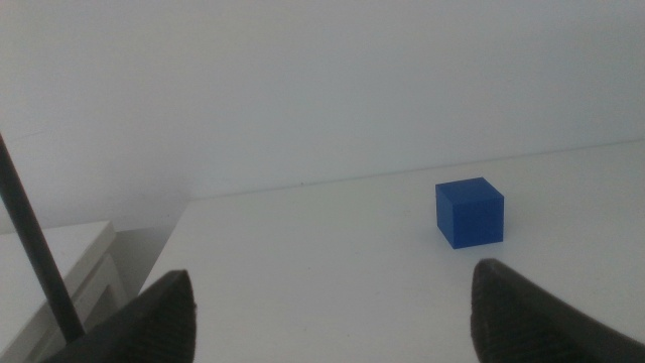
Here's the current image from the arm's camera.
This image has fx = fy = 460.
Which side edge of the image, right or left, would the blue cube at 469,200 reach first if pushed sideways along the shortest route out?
right
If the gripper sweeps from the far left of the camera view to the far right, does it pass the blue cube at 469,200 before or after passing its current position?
after
